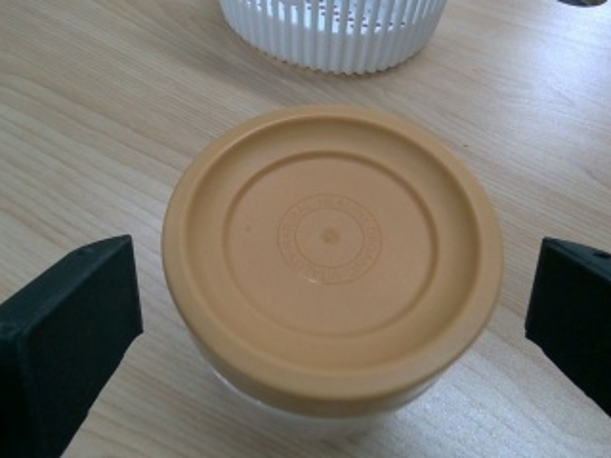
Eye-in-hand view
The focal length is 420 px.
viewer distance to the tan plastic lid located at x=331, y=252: 10.1 centimeters
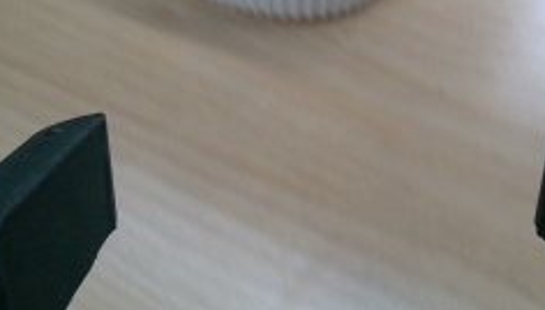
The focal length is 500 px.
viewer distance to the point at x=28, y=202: 7.0 centimeters
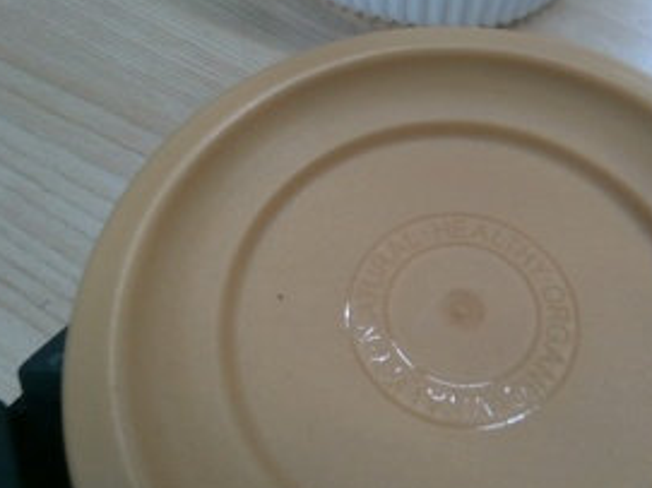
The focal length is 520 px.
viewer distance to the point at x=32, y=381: 7.0 centimeters
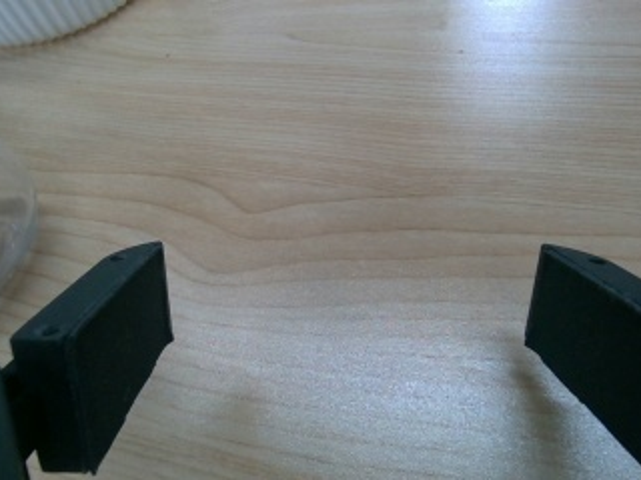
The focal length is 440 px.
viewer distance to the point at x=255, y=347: 12.0 centimeters
